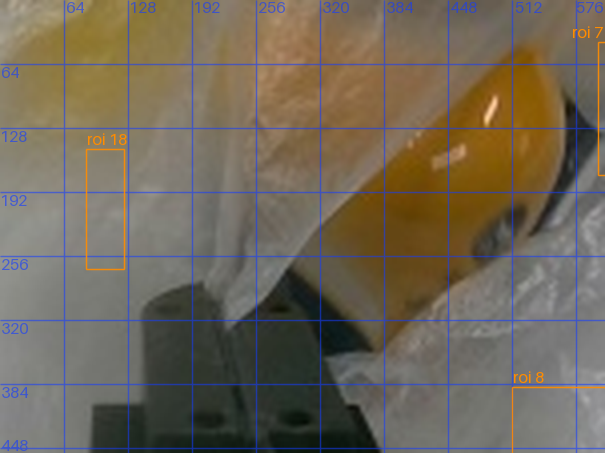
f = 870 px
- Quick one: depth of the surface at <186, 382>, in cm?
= 8.8
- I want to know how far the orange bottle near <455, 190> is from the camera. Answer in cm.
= 14.2
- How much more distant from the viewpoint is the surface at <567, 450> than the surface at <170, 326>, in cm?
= 5.9
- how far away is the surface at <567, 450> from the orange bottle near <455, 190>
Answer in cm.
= 5.4
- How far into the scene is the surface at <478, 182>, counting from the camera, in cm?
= 14.2
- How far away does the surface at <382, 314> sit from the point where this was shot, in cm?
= 15.3
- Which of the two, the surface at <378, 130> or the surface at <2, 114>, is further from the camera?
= surface at <2, 114>
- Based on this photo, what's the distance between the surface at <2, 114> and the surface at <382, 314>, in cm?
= 7.7
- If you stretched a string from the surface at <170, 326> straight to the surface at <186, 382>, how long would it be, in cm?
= 1.6
